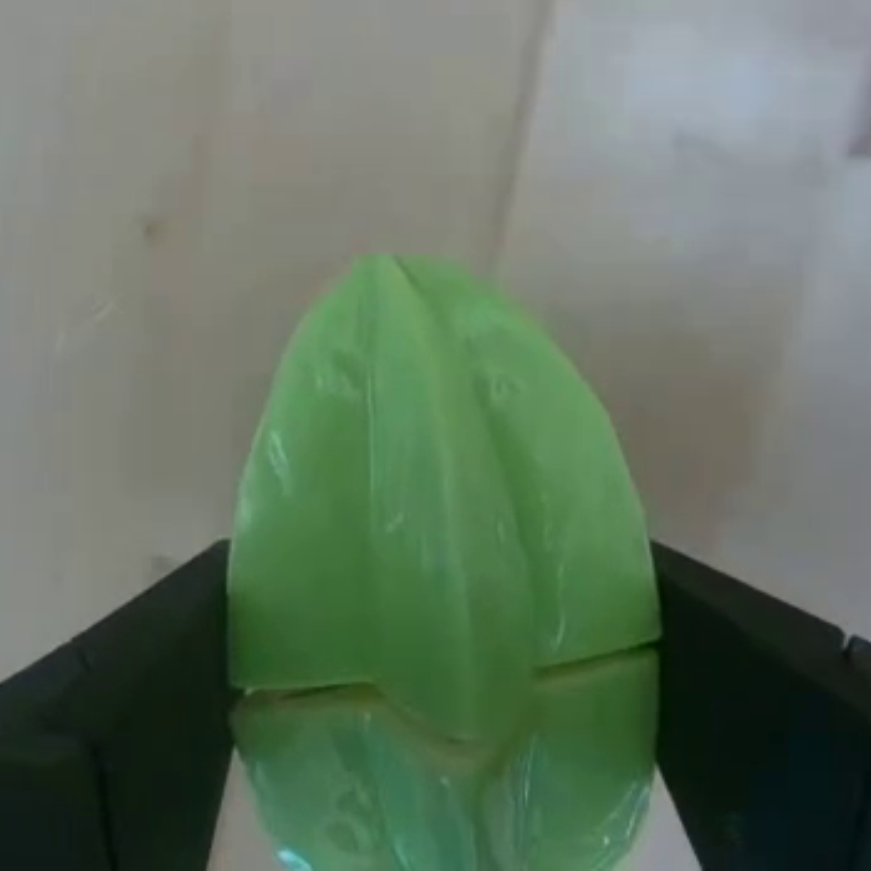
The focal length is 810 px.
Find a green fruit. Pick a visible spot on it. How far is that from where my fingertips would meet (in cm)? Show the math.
Where the fingertips would meet: pixel (432, 567), depth ~ 10.9 cm
Green fruit: pixel (441, 548), depth ~ 8.4 cm
Forward = object depth - fingertip depth = 8.4 - 10.9 = -2.5 cm
Right of the fingertips ~ -0.2 cm
Down from the fingertips ~ -0.6 cm
Straight-line distance = sqrt(forward**2 + right**2 + down**2) = sqrt((-2.5)**2 + (-0.2)**2 + (-0.6)**2) = 2.6 cm
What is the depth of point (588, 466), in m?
0.089
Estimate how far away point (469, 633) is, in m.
0.083
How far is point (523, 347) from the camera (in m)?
0.090
